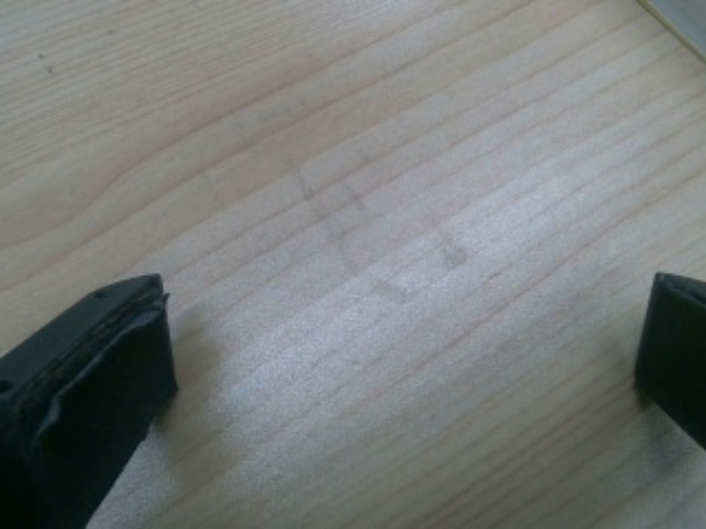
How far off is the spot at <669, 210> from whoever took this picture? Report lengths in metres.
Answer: 0.112 metres.
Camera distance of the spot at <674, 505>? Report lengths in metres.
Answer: 0.090 metres.
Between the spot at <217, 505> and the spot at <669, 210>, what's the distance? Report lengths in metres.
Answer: 0.118 metres.
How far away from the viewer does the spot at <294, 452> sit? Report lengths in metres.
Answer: 0.094 metres.
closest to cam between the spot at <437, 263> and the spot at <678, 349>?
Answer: The spot at <678, 349>.
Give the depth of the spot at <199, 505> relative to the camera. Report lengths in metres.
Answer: 0.092 metres.
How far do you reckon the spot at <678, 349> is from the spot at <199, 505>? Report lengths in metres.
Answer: 0.090 metres.
